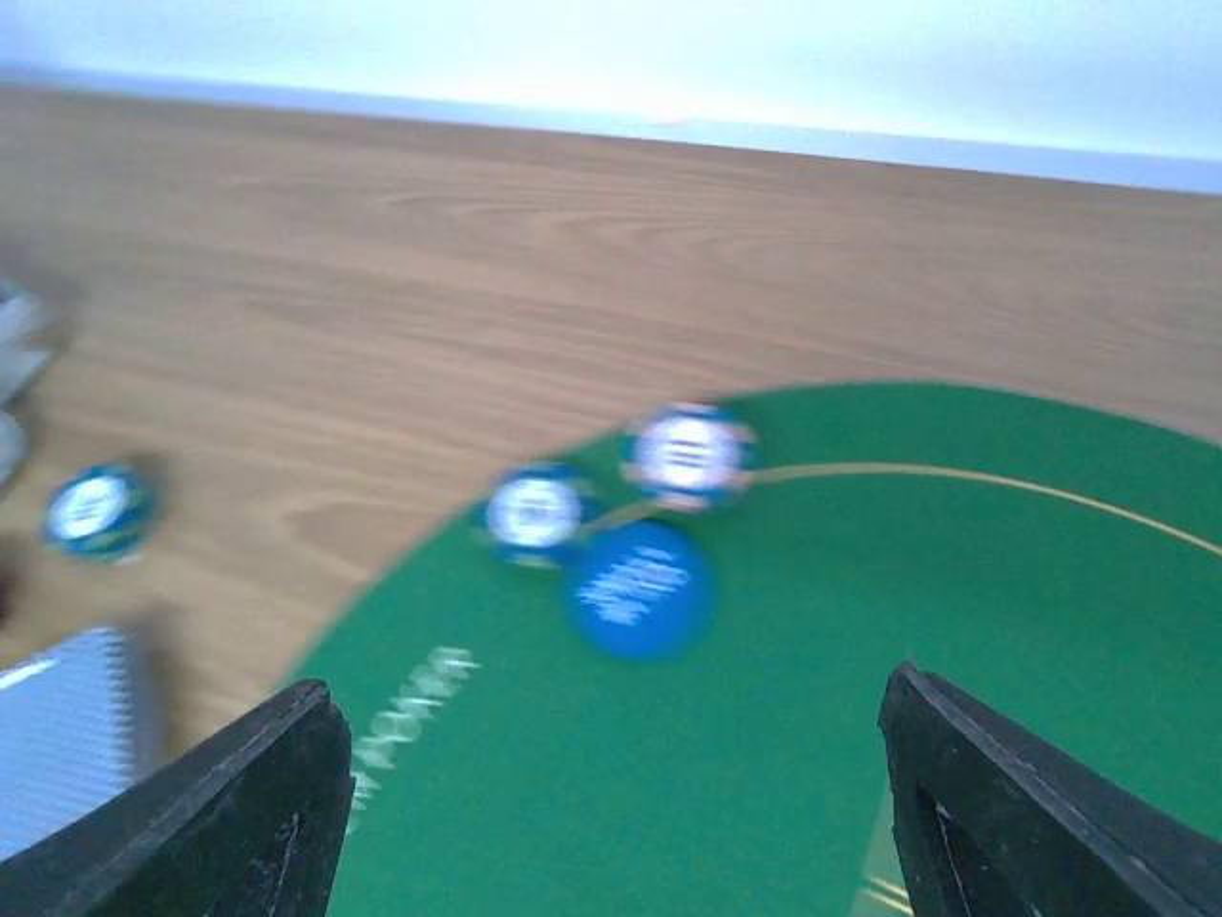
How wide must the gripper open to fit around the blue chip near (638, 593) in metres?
0.051

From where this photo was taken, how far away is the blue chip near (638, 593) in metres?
0.258

